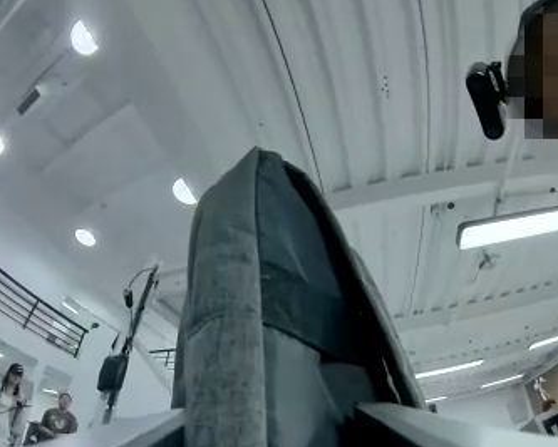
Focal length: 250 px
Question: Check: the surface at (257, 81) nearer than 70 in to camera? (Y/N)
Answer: Y

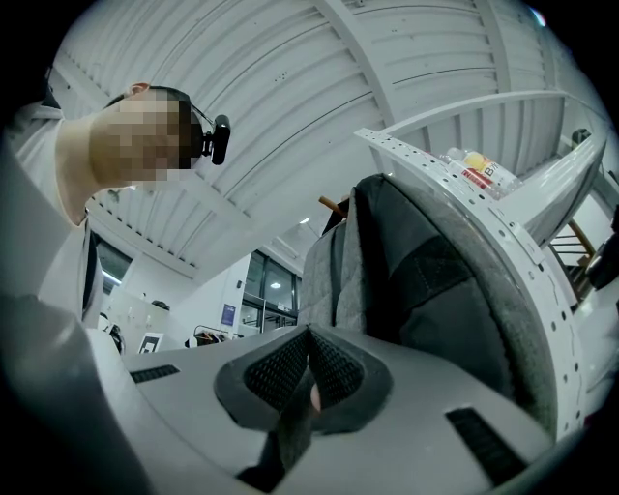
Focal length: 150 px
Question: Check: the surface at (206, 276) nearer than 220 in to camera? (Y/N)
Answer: Y

